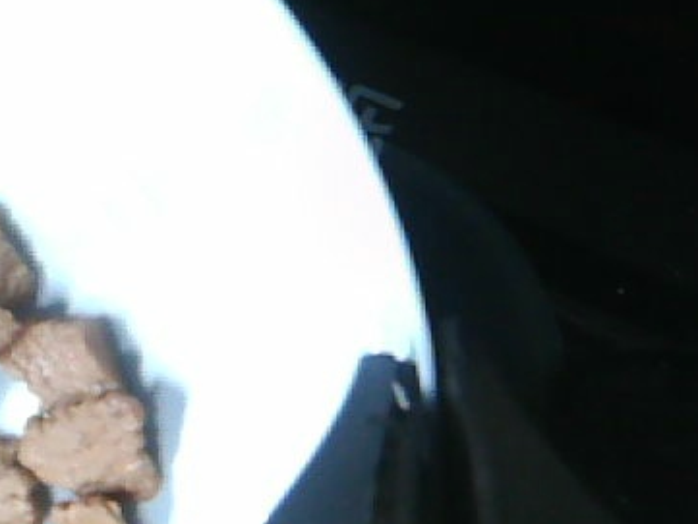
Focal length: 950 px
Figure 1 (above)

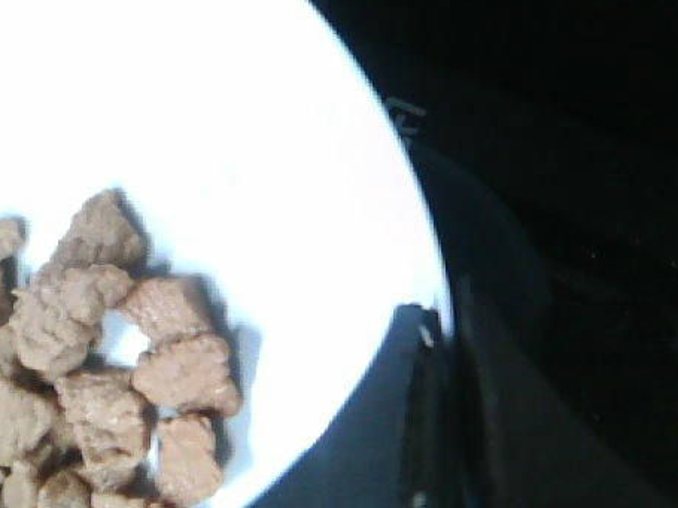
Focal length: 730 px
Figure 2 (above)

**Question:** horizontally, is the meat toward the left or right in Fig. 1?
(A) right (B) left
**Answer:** B

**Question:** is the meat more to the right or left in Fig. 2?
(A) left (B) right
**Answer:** A

